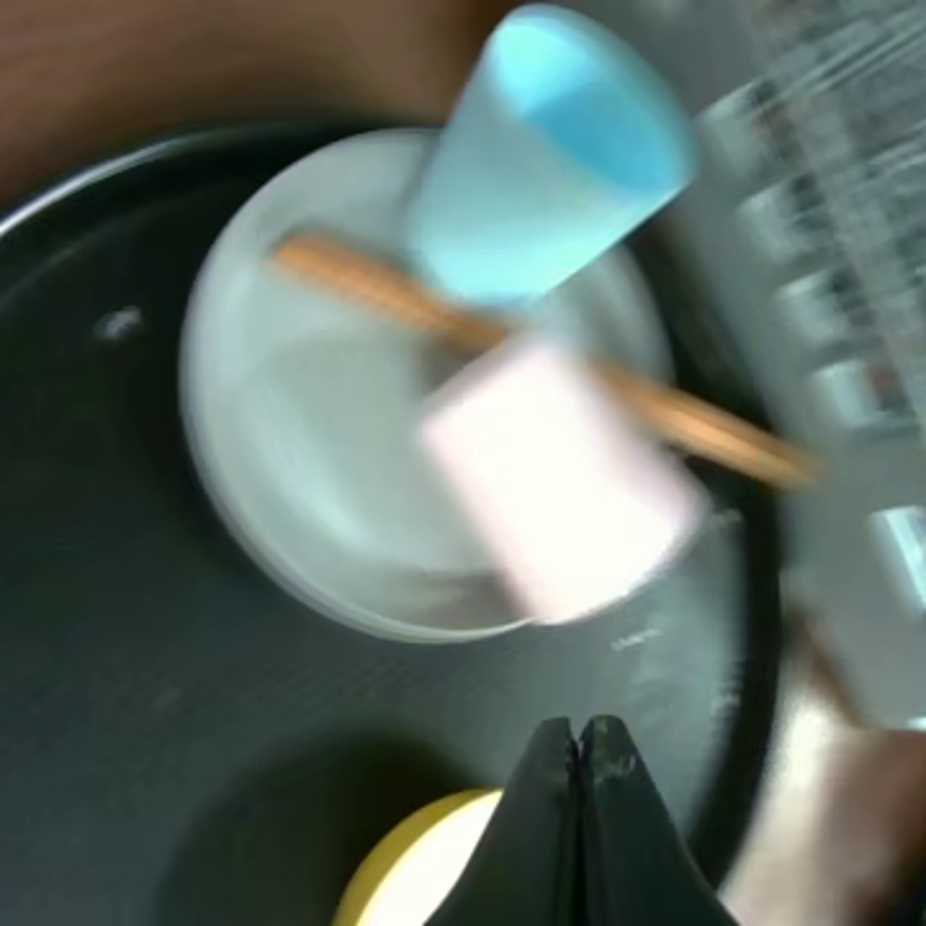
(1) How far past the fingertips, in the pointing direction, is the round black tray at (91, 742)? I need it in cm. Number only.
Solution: 11.8
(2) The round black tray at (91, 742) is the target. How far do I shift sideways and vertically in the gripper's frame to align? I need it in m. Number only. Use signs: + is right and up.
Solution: (-0.151, -0.114)
